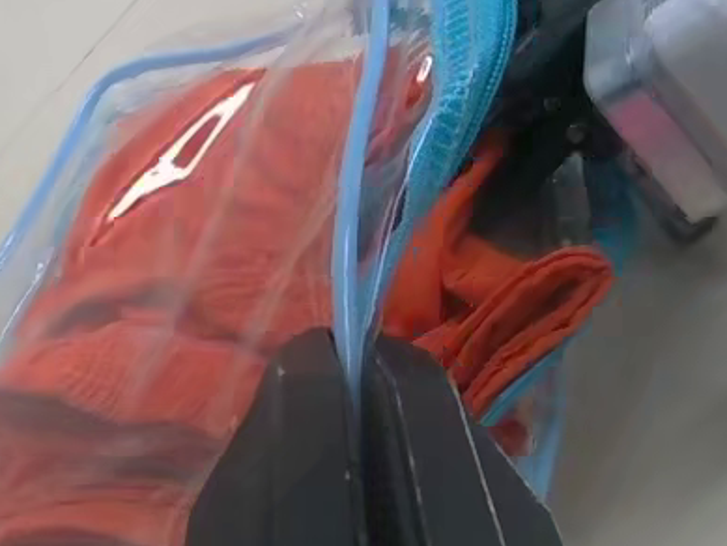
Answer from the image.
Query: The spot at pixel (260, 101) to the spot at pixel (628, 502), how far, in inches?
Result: 4.8 in.
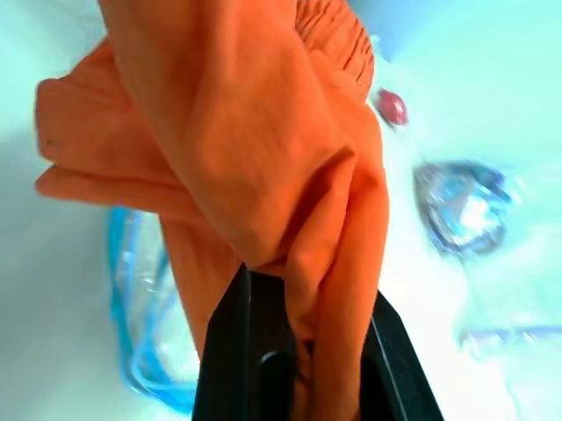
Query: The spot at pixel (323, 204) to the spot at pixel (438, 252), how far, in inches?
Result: 24.4 in.
